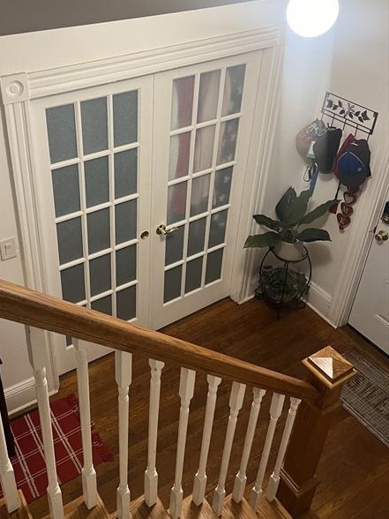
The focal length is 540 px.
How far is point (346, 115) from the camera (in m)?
3.21
